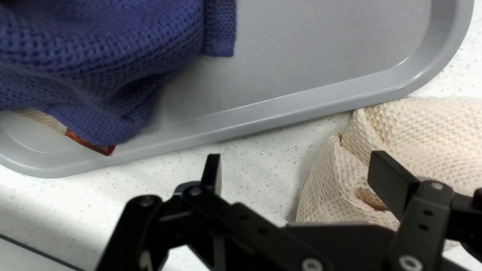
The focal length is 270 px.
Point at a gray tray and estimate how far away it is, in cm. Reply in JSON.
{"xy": [335, 55], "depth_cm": 22.0}
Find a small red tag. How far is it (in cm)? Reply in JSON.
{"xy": [106, 151], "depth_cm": 24.9}
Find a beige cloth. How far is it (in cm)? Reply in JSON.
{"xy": [426, 129], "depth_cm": 22.8}
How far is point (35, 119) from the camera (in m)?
0.25
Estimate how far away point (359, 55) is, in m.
0.22
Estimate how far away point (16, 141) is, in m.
0.26
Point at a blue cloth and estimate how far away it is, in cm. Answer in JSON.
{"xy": [94, 52], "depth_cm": 13.4}
